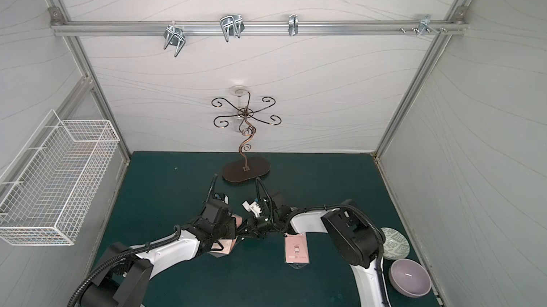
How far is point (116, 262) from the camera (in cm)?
46.7
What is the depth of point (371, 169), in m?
1.21
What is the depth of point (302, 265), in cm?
89.5
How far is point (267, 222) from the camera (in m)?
0.89
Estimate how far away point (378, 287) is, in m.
0.61
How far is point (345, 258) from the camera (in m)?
0.59
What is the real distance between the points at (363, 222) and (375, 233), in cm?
7.3
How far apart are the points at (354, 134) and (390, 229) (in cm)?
45.0
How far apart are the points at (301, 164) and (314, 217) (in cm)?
56.2
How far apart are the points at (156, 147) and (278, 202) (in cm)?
68.5
